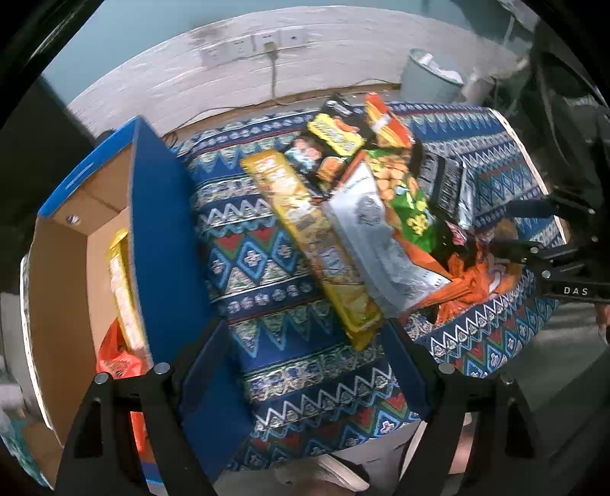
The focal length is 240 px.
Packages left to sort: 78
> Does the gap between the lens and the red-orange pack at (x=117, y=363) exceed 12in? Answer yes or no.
no
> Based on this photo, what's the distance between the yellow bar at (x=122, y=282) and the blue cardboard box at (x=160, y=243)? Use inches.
4.4
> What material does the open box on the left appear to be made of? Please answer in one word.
Cardboard
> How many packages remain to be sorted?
There are 78 packages left to sort.
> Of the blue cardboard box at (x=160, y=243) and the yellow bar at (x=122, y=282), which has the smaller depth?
blue cardboard box
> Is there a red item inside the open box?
Yes, there is a red item inside the open box.
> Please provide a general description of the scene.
A collection of colorful packages lies on a table covered with a patterned cloth, beside an open box that holds a few more packages. Black gripper parts are visible in the foreground, and a pale wall with electrical outlets stands behind the table.
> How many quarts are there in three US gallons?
Twelve quarts
